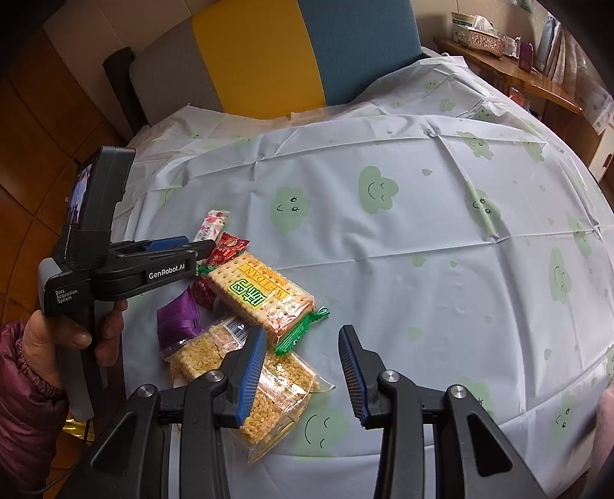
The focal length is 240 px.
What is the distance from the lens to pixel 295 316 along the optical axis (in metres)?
0.171

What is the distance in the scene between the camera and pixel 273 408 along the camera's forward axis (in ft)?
0.450

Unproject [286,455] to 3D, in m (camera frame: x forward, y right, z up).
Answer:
(0.143, -0.012, -0.148)

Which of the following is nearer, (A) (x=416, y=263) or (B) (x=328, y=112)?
(A) (x=416, y=263)

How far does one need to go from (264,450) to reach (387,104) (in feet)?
2.388

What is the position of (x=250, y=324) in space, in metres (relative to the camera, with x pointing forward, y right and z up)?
(0.177, -0.040, -0.044)

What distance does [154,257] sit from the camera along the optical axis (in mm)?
138

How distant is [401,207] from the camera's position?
217mm

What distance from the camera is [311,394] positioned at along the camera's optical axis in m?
0.164

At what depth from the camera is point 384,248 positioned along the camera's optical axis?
0.204 metres

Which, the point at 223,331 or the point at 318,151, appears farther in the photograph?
the point at 318,151

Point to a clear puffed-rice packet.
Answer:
(276, 399)

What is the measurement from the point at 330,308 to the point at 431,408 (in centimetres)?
13.3

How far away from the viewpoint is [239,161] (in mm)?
311

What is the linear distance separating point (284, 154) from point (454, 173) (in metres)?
0.220

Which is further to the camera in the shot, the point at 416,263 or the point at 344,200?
the point at 344,200

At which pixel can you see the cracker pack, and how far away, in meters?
[261,295], 0.182 meters

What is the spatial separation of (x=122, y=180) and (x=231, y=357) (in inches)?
5.05

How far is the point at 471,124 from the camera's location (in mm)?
247
